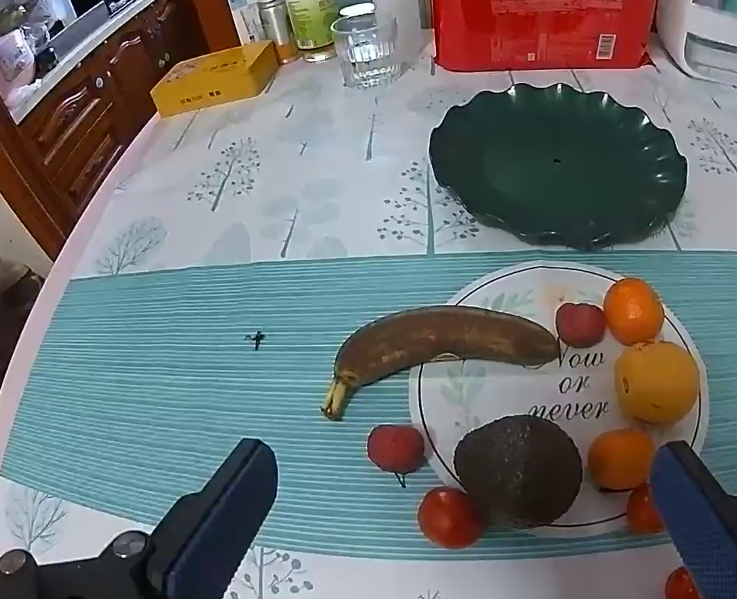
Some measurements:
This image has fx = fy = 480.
Subtracting the depth of the surface at [264, 344] from that of the surface at [602, 139] gives 64 mm.
Between the surface at [81, 81] and the surface at [441, 104], the more distant from the lens is the surface at [81, 81].
In this photo, of the surface at [701, 171] and the surface at [331, 566], the more distant one is the surface at [701, 171].
The surface at [666, 228] has a depth from the camera of 348 mm.
